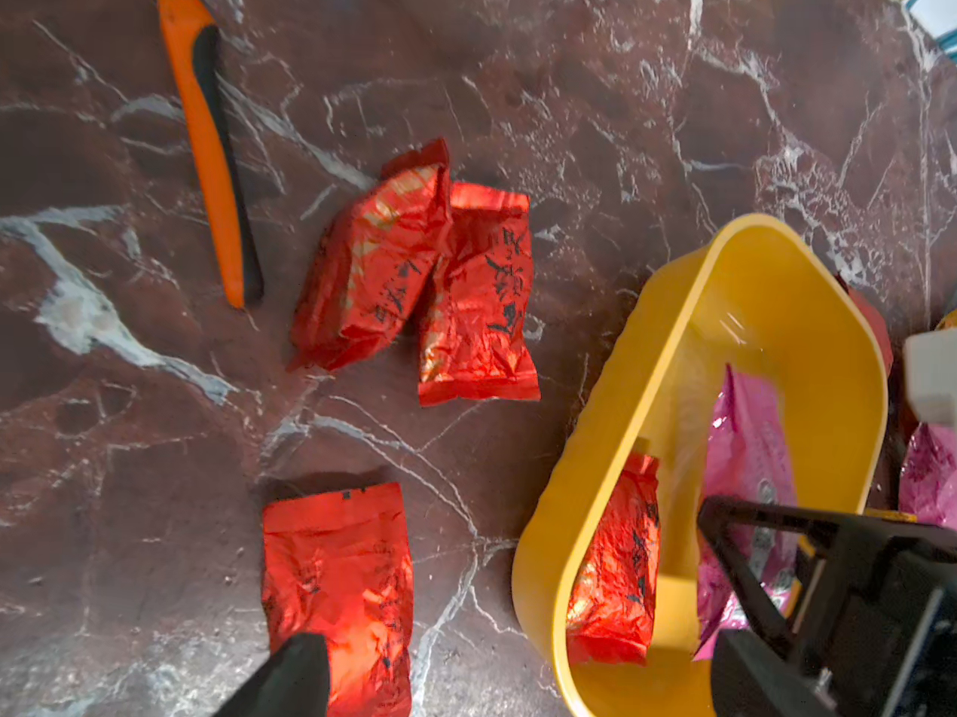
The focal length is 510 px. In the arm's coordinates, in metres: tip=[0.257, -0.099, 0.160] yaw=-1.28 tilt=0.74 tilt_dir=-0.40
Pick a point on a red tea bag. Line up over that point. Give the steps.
Red tea bag: at (337, 602)
Spot straight below the gripper: (359, 518)
Error right in the image: about -0.010 m
Error up in the image: about -0.027 m
Image right, in the arm's axes = (cos(yaw), sin(yaw)) = (cos(-1.28), sin(-1.28)) = (0.287, -0.958)
Image up, in the arm's axes = (-sin(yaw), cos(yaw)) = (0.958, 0.287)
Move = error right * image right + error up * image up = -0.010 * (0.287, -0.958) + (-0.027) * (0.958, 0.287) = (-0.029, 0.002) m
Goal = tip + move = (0.257, -0.099) + (-0.029, 0.002) = (0.228, -0.097) m
Length of the move = sqrt((-0.029)^2 + 0.002^2) = 0.029 m
Lined up before moving (within 0.02 m)? 0.029 >= 0.02, so no
